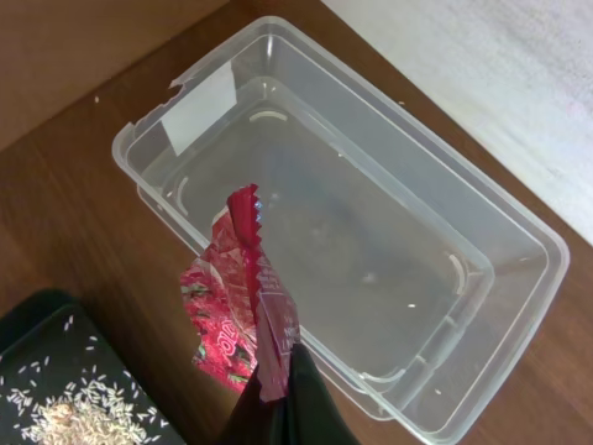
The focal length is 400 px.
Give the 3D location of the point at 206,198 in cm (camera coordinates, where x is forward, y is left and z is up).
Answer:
(38.9, 8.7, 2.3)

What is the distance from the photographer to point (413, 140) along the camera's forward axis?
13.38 inches

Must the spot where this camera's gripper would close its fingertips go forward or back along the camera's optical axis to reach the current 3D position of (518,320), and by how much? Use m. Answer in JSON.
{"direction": "forward", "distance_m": 0.197}

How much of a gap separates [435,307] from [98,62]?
0.41 meters

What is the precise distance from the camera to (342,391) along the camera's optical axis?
1.161ft

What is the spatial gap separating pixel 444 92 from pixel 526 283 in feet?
0.75

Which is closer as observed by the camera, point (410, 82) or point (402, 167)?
point (402, 167)

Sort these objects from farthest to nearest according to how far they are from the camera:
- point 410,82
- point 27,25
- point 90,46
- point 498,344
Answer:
point 410,82, point 90,46, point 27,25, point 498,344

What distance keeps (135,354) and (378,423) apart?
0.22m

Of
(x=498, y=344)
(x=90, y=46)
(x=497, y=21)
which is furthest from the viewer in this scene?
(x=90, y=46)

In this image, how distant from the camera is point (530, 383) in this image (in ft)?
1.24

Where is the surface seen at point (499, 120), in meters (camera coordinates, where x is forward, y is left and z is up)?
(0.415, -0.209, 0.105)

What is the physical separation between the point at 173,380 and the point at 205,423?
1.78 inches

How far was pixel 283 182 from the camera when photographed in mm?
403

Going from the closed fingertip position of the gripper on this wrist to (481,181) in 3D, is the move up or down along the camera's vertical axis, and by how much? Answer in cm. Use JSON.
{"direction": "up", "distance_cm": 6.7}

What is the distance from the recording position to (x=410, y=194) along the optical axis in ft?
1.34

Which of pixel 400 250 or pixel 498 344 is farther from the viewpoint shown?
pixel 400 250

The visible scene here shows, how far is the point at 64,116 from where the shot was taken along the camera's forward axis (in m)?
0.41

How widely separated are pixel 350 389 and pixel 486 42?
33.8cm

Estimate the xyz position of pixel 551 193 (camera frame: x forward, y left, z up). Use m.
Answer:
(0.425, -0.269, 0.031)

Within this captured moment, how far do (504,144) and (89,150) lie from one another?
43.1 cm

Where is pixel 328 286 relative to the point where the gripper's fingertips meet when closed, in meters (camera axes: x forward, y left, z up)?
(0.282, -0.032, -0.026)

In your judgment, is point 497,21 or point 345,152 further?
point 345,152

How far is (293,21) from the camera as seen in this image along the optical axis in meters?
0.48

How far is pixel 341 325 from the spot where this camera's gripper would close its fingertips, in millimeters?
282

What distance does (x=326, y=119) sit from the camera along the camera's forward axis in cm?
41.5

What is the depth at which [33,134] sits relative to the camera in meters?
0.40
